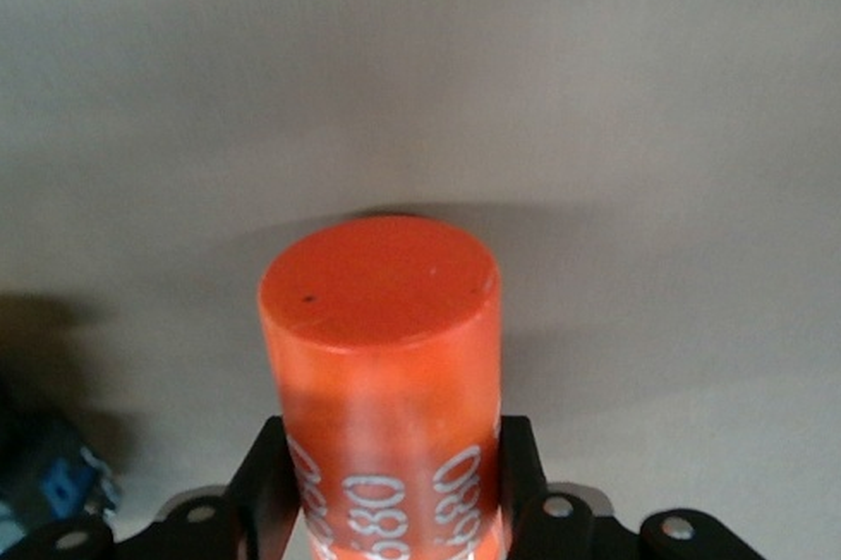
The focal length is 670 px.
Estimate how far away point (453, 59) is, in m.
0.137
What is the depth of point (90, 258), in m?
0.156
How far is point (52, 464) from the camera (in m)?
0.166
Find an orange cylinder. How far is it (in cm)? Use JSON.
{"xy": [380, 308], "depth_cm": 11.8}
